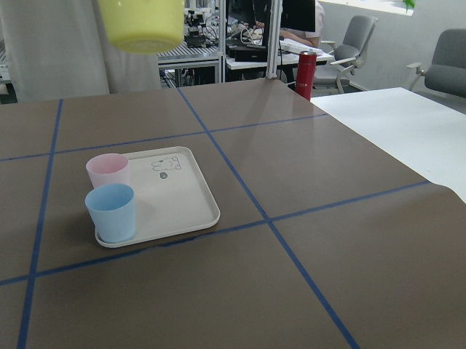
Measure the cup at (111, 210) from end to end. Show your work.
Real span: about 9.8 cm
Edges: (106, 184), (118, 241)
Span in pixels = sqrt((118 - 106)^2 + (241 - 184)^2) = 58 px
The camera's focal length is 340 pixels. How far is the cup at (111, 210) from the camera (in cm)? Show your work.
Depth = focal length * real span / span in pixels = 340 * 9.8 / 58 = 57.4 cm
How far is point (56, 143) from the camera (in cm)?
87.4
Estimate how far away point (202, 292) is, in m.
0.493
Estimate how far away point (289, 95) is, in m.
1.210
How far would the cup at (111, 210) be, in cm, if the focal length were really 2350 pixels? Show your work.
Depth = focal length * real span / span in pixels = 2350 * 9.8 / 58 = 397.1 cm
